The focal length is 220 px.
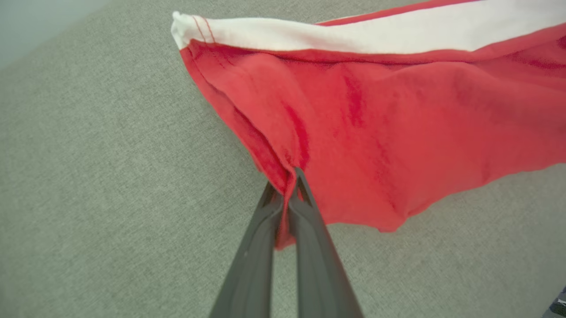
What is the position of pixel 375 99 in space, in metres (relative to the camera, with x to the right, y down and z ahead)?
(0.062, -0.048, 0.147)

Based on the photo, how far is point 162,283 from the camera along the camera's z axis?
0.13 metres

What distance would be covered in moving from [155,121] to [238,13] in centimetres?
12.0

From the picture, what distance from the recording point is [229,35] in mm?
137

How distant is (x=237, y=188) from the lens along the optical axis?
0.484 feet

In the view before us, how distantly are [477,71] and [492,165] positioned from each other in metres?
0.07

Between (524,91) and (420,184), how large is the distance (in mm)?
100

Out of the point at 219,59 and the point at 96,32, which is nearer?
the point at 219,59

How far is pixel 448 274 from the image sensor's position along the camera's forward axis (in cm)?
15.6

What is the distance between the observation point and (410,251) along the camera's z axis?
0.15 meters

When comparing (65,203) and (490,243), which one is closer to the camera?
(65,203)

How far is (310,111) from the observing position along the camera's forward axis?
141mm

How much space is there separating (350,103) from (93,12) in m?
0.25

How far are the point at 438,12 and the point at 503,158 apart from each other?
0.398 feet

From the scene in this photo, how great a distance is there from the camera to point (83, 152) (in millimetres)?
147

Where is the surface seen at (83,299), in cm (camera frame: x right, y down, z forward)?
(-12.9, 8.4, 12.8)

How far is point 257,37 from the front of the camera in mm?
139

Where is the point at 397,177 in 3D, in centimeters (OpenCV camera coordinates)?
(7.4, 0.6, 14.0)

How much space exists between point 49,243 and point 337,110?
0.22m

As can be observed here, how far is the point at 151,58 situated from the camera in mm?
169

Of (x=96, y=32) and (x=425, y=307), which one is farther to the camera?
(x=96, y=32)
